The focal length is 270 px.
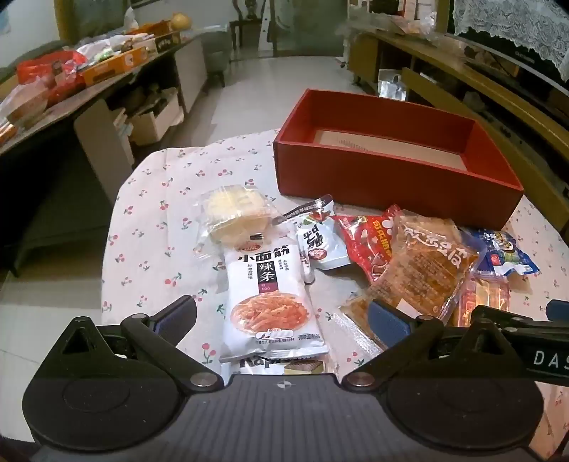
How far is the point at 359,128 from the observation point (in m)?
0.393

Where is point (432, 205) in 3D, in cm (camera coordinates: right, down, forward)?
(16.5, -3.9, 26.4)

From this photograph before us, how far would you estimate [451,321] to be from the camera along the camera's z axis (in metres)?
0.180

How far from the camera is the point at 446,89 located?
53.2 cm

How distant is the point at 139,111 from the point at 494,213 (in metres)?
0.924

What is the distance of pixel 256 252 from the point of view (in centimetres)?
23.1

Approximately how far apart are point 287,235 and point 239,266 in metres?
0.056

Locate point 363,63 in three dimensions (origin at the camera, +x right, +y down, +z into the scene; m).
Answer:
(0.422, -0.951, 1.154)

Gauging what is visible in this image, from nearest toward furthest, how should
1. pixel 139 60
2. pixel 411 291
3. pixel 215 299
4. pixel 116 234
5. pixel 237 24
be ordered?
pixel 411 291 < pixel 215 299 < pixel 116 234 < pixel 139 60 < pixel 237 24

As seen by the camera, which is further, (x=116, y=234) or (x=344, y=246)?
(x=116, y=234)

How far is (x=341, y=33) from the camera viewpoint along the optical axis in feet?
4.656

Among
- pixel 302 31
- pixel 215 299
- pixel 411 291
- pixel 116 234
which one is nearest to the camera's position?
pixel 411 291

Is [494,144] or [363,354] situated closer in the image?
[363,354]

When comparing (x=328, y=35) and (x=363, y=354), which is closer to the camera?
(x=363, y=354)

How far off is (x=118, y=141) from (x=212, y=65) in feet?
3.986

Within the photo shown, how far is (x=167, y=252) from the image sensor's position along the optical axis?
25.4cm

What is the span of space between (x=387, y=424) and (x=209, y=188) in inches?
12.45

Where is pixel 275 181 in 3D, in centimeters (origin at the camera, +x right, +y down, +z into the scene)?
(-1.1, -7.2, 32.2)

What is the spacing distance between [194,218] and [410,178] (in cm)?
23.5

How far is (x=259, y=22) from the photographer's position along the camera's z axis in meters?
2.374

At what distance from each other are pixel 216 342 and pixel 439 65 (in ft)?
2.440

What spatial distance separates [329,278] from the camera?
0.232 metres

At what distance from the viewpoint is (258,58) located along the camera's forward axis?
210.4cm
